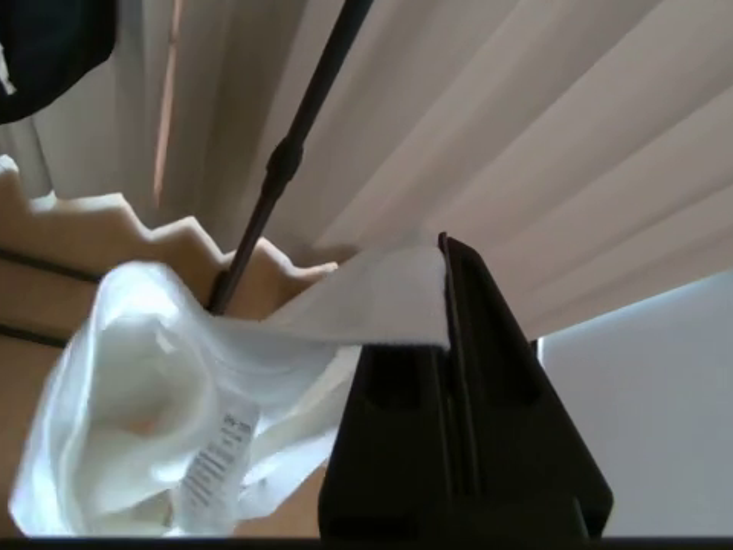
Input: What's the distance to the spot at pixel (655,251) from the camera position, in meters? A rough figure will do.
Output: 1.02
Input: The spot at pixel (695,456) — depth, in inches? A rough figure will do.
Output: 39
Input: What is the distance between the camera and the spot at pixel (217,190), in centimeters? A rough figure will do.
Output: 123
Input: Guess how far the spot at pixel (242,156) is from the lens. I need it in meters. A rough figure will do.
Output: 1.06
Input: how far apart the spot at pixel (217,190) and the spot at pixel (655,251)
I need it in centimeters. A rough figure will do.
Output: 101
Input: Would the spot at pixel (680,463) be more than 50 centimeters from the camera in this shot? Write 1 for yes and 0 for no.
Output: 1
